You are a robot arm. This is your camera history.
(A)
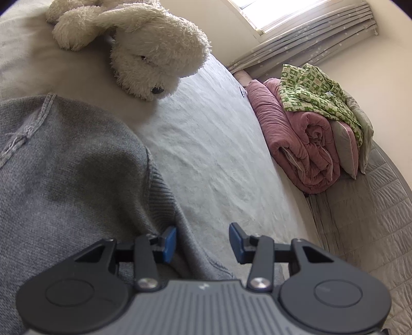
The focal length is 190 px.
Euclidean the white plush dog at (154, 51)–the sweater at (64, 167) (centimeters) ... 16.1
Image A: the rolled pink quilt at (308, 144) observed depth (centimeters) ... 74.2
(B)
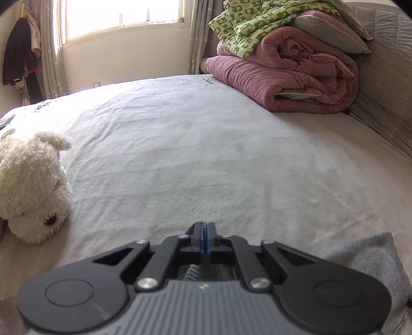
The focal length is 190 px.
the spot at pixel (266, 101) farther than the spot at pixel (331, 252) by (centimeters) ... 34.1
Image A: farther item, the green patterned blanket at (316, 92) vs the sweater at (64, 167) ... green patterned blanket
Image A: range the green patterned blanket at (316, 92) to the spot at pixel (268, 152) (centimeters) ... 48.0
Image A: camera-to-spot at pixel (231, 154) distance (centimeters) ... 37.4
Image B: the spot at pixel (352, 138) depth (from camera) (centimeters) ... 42.3
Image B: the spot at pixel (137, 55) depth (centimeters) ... 159.2
